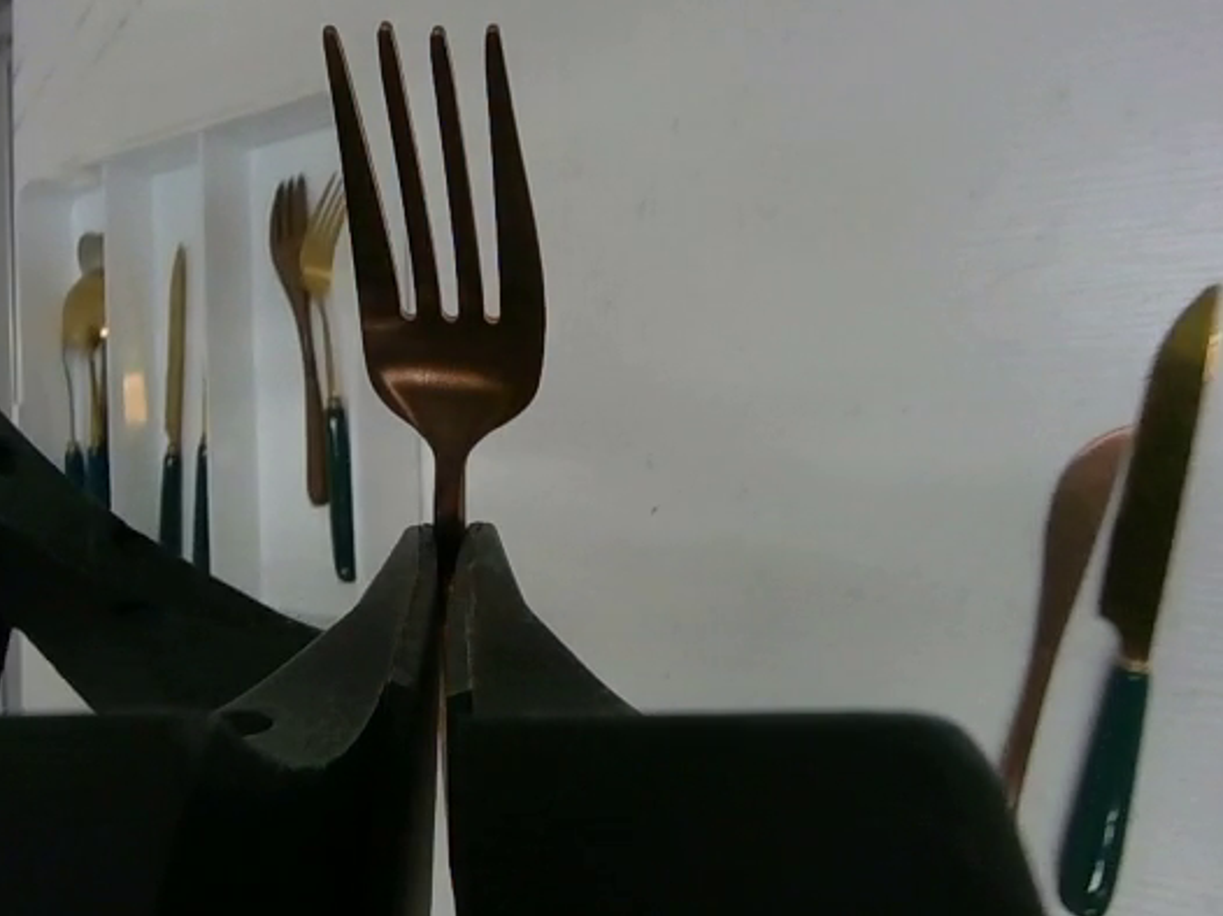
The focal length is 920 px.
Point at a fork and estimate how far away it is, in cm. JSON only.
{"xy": [461, 373], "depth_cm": 13.9}
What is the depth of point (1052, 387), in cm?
29.0
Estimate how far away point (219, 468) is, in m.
0.484
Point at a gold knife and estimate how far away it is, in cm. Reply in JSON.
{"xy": [1142, 540], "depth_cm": 27.7}
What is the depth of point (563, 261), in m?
0.384
